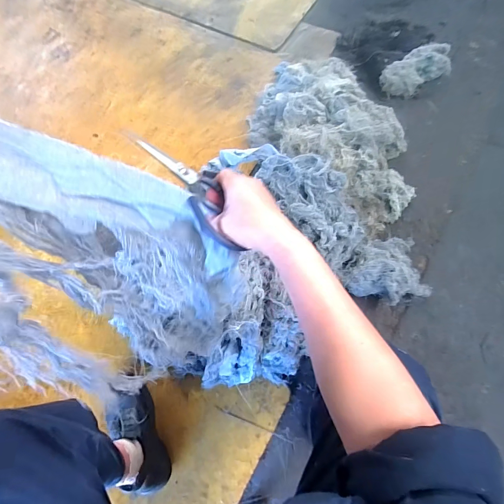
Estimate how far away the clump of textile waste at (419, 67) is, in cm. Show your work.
Endpoints: (381, 90), (450, 48)
Real size: about 27.7 cm
Size in pixels = sqrt((450 - 381)^2 + (90 - 48)^2) = 81 px
Focal length: about 330 px
Depth = focal length * real size / size in pixels = 330 * 27.7 / 81 = 112.9 cm
